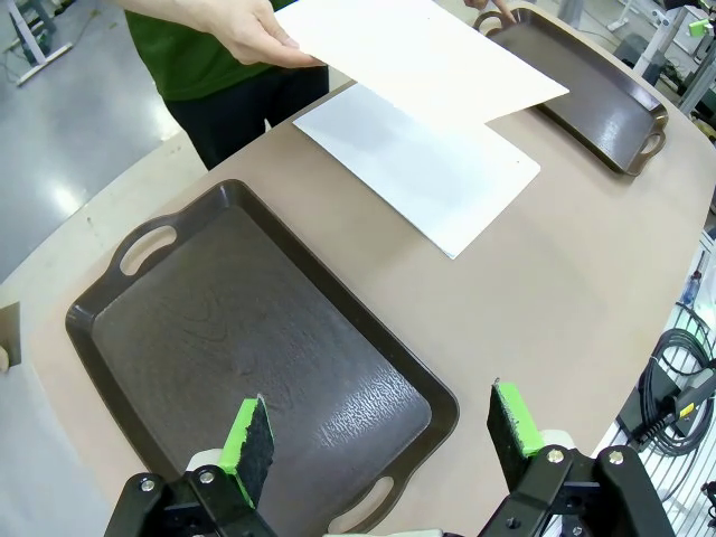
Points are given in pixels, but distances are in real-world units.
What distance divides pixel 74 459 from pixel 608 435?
151.3cm

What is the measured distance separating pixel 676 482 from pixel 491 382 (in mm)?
492

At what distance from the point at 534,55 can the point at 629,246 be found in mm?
413

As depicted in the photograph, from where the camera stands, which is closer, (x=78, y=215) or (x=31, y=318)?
(x=31, y=318)

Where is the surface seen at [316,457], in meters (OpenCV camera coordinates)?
(-0.042, 0.184, 0.379)

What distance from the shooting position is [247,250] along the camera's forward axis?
46.5 centimetres

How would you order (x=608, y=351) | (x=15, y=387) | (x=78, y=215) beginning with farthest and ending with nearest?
(x=78, y=215), (x=15, y=387), (x=608, y=351)

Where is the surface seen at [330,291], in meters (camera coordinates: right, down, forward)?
(-0.029, 0.019, 0.439)

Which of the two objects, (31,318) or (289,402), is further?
(31,318)

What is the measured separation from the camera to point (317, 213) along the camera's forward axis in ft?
1.619

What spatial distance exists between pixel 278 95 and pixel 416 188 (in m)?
0.454

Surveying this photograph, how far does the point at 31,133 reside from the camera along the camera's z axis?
5.305 feet

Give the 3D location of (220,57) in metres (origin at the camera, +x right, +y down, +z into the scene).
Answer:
(-0.226, -0.359, 0.579)

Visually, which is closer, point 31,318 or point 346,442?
point 346,442

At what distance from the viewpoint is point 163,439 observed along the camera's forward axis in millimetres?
375

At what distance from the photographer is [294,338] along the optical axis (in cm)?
42.7

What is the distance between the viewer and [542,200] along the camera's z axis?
0.519m

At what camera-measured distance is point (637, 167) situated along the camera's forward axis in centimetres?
53.4

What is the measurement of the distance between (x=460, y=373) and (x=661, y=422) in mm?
420

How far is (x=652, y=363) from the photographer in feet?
1.863

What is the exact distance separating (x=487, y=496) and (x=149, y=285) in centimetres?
45.1

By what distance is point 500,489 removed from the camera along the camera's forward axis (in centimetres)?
37.4

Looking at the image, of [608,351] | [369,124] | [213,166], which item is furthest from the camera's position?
[213,166]
